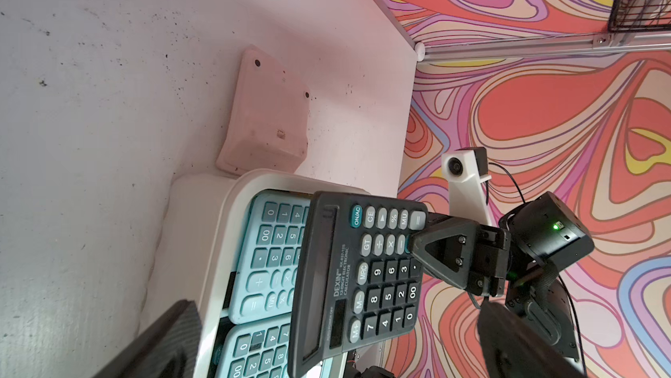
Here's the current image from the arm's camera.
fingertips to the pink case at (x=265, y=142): 10.6 in
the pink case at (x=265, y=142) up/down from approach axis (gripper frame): down by 1.4 in
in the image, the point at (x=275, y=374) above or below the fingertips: below
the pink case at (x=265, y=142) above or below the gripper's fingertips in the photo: above
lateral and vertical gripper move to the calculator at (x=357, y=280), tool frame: right by 0.1 in; down by 3.3 in
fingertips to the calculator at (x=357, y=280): 4.9 in
